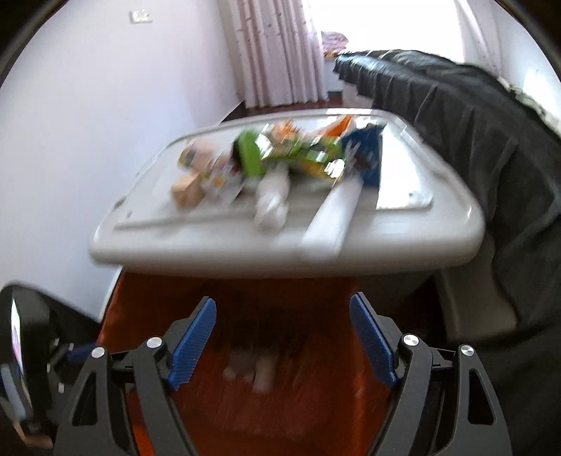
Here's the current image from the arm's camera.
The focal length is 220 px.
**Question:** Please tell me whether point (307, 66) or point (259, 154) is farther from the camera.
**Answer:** Point (307, 66).

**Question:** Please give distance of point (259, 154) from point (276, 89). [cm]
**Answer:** 201.4cm.

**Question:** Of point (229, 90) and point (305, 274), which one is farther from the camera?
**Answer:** Point (229, 90).

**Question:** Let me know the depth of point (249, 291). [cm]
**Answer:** 30.5cm.

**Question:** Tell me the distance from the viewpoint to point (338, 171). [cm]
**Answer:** 23.8cm.

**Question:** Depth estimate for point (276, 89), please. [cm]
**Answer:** 169.9cm.

